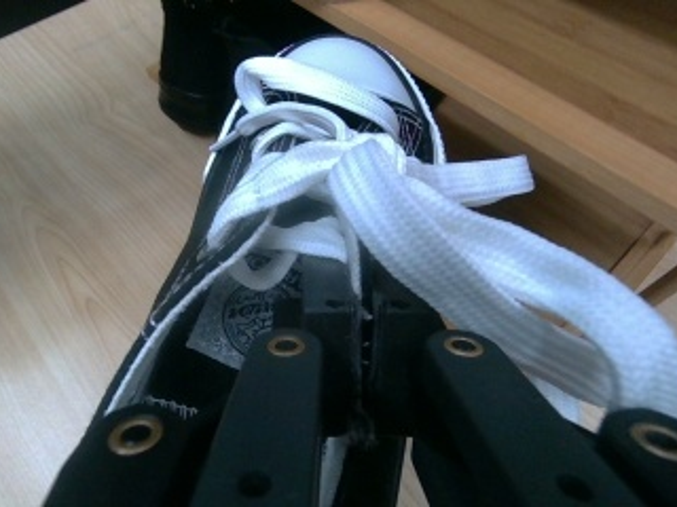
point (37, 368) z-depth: 307mm
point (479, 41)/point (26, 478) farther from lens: Point (26, 478)
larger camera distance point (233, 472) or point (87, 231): Point (87, 231)
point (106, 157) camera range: 408mm
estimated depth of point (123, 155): 409mm
